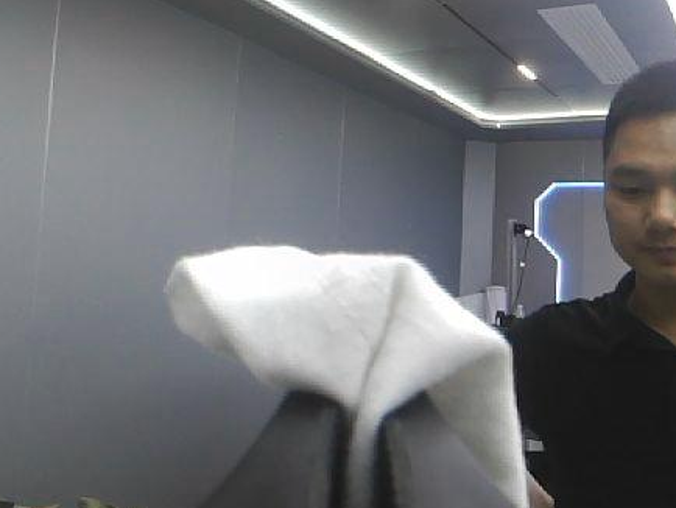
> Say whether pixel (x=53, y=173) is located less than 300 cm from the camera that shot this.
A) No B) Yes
B
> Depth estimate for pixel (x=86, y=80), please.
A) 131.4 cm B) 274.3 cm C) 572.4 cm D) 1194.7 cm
A
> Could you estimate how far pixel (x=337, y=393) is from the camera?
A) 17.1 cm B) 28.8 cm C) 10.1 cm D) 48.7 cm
C
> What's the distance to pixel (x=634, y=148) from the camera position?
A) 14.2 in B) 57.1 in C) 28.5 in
C
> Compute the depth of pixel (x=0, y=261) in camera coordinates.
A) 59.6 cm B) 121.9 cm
B
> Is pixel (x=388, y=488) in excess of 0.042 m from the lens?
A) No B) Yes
B
